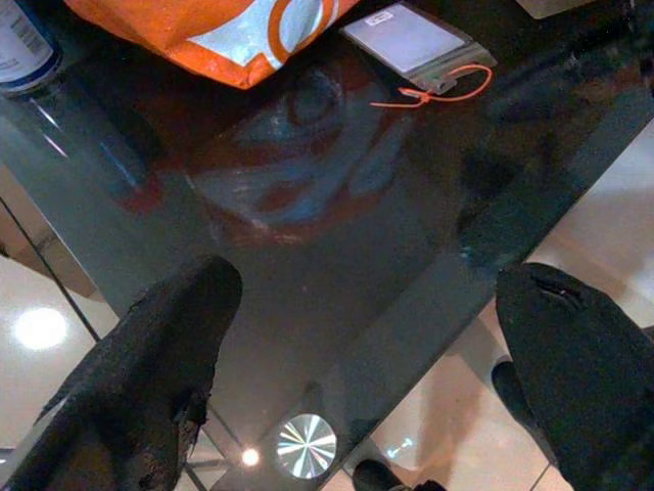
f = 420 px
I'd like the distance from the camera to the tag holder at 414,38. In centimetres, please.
31.8
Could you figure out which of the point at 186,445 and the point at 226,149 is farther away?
point at 226,149
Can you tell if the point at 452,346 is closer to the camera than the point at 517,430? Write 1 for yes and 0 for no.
1
